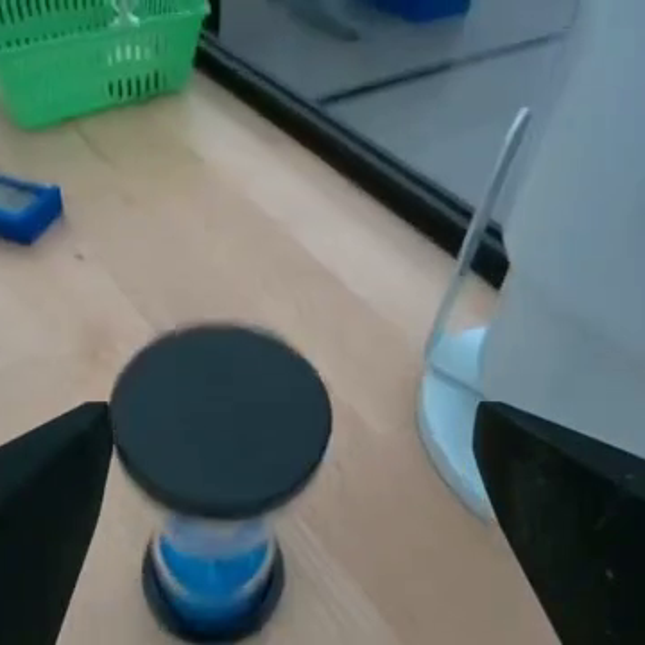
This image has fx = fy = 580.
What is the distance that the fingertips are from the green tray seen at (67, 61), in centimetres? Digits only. 32.7
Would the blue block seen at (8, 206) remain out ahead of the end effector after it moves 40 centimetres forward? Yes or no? No
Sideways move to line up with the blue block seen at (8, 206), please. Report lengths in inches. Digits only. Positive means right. -5.1
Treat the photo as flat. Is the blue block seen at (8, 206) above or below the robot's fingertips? Above
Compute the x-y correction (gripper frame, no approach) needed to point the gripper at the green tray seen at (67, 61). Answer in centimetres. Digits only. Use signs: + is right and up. (-11.6, 8.2)
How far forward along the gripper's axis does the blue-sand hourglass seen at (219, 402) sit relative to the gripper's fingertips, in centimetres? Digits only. 1.3
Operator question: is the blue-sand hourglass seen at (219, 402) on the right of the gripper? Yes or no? No
